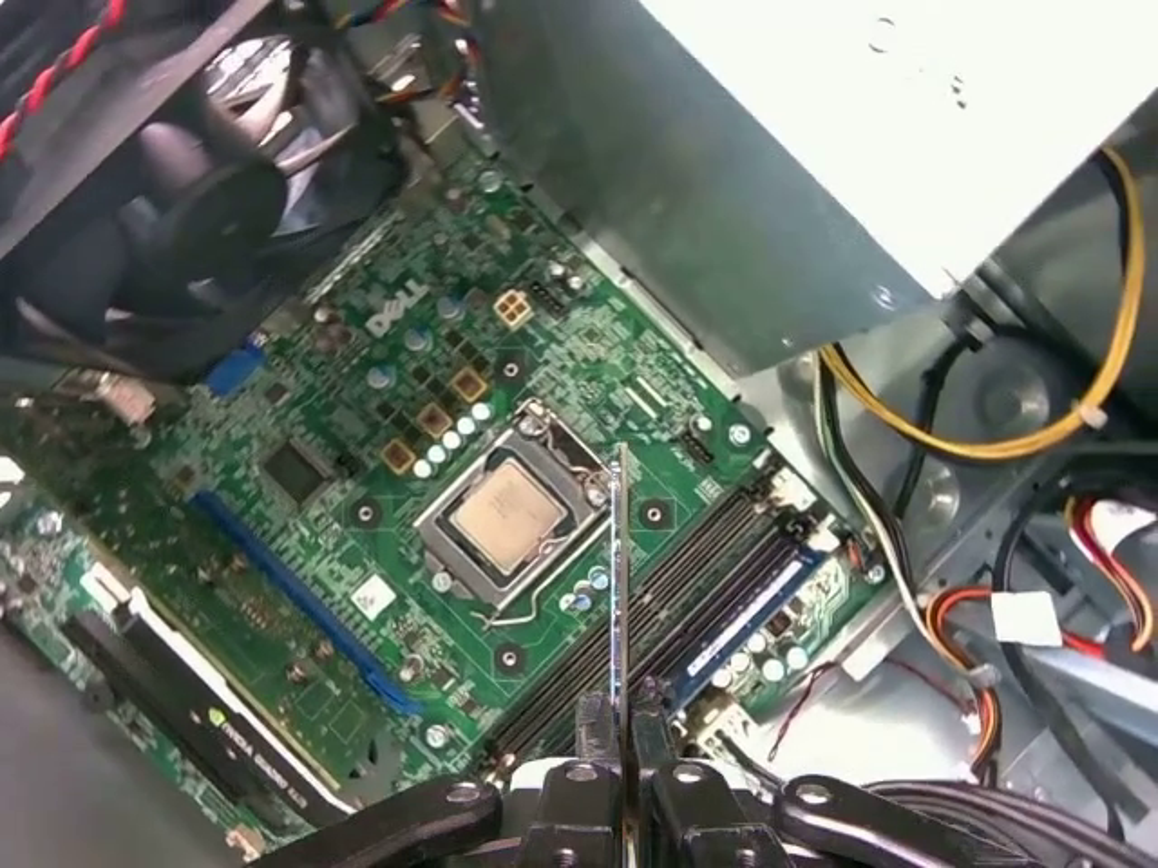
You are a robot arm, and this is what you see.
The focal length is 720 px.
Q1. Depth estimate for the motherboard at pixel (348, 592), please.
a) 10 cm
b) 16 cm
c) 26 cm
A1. c

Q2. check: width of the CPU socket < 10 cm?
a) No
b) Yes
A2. b

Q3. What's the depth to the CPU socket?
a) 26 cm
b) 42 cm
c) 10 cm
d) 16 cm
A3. a

